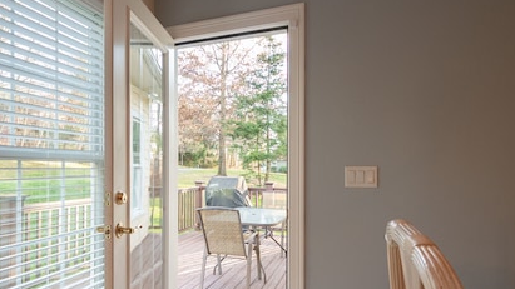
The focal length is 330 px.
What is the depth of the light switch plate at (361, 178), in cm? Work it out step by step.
Opposite edges: (344, 177), (378, 177)
Actual size ≈ 17.6 cm
Size in pixels = 378 - 344 = 34 px
Depth = focal length * actual size / size in pixels = 330 * 17.6 / 34 = 170.8 cm
